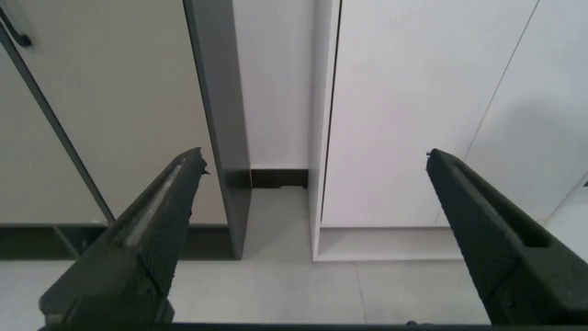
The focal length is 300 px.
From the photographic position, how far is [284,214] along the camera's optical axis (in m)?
0.812

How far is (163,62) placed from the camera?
1.316 ft

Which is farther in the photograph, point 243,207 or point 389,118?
point 243,207

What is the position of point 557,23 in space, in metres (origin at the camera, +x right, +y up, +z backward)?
(0.339, 0.190, -0.383)

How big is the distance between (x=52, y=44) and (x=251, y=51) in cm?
35.3

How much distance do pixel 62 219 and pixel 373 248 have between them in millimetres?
663

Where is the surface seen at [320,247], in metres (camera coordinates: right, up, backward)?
(0.061, -0.180, -0.699)

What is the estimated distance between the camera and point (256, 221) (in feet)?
2.607

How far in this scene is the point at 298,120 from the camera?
756mm

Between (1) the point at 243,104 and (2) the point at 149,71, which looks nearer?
(2) the point at 149,71

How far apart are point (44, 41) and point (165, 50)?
0.153m

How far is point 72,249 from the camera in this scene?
65.1 cm

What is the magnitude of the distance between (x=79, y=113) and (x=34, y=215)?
28.7cm

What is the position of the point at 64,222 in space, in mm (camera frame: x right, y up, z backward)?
(-460, -103, -596)

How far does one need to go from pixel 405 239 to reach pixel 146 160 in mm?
588

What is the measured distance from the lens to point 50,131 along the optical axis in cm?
46.3

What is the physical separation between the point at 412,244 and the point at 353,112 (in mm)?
413

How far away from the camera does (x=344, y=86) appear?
429mm

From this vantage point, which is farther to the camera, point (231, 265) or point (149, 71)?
point (231, 265)

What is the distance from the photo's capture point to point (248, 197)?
825 mm

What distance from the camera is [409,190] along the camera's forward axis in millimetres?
565
